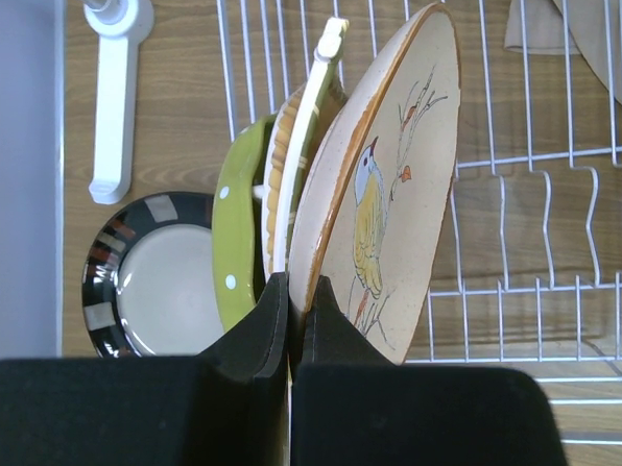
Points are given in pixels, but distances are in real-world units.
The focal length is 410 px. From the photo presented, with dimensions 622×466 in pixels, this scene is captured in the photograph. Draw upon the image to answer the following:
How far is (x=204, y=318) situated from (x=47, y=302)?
0.714 ft

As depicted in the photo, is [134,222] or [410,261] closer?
[410,261]

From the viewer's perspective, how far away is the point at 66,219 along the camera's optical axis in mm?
454

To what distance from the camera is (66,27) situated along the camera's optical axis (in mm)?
434

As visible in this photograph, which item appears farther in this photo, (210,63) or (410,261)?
(210,63)

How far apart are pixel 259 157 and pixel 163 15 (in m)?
0.287

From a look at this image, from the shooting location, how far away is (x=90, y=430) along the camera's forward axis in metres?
0.031

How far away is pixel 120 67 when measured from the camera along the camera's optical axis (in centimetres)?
40.0

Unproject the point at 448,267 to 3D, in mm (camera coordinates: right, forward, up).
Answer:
(127, 373, -32)

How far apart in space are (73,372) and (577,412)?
447mm

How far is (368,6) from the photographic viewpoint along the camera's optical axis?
1.197 feet

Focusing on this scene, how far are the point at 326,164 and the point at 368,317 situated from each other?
0.371ft

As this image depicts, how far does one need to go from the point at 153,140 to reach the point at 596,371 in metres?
0.476

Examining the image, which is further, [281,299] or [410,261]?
[410,261]

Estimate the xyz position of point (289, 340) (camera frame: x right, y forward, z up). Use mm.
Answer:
(-4, 87, -23)

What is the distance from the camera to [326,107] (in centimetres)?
15.8

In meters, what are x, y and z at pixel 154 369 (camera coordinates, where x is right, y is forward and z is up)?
(-0.013, 0.034, -0.011)

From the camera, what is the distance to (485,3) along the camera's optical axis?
1.130 feet

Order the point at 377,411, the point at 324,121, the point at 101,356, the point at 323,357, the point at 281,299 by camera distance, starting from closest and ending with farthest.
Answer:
1. the point at 377,411
2. the point at 323,357
3. the point at 281,299
4. the point at 324,121
5. the point at 101,356

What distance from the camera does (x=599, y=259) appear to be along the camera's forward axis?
34.6 cm

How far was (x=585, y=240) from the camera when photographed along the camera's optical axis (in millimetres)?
347

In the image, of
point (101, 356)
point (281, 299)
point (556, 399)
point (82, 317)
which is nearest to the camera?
point (281, 299)

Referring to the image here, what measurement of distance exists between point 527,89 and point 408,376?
15.06 inches
